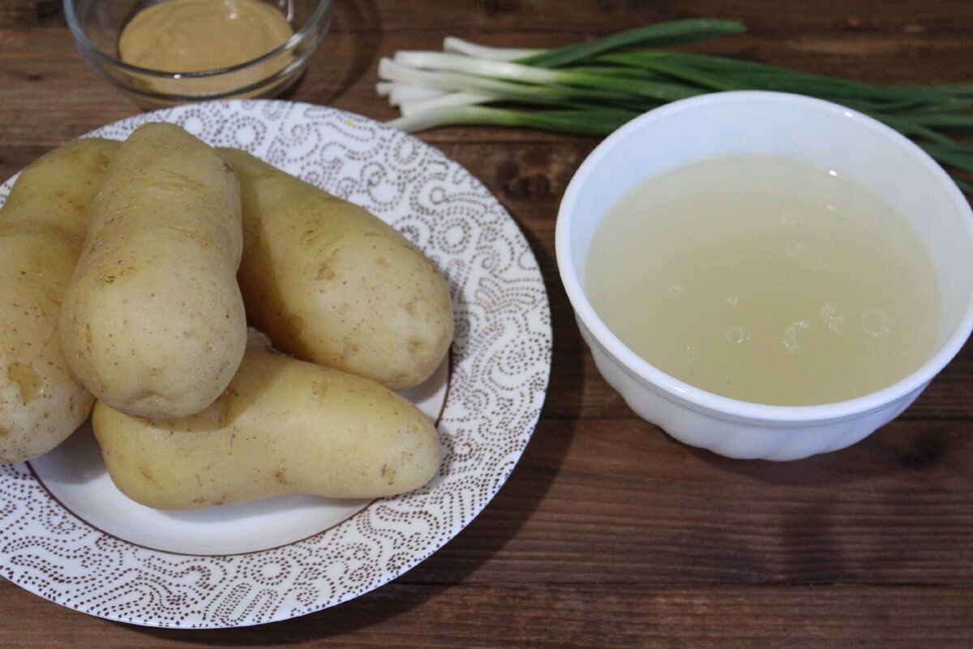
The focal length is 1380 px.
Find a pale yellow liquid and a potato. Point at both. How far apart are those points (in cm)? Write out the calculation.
Pale yellow liquid: at (765, 281), depth ≈ 49.6 cm
Potato: at (272, 439), depth ≈ 48.2 cm
Offset in the image plane ≈ 18.4 cm
Depth offset = 49.6 - 48.2 = 1.4 cm
Distance = √(offset in the image plane² + depth offset²) = √(18.4² + 1.4²) = 18.5 cm
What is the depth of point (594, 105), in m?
0.65
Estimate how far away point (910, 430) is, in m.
0.54
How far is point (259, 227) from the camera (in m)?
0.52
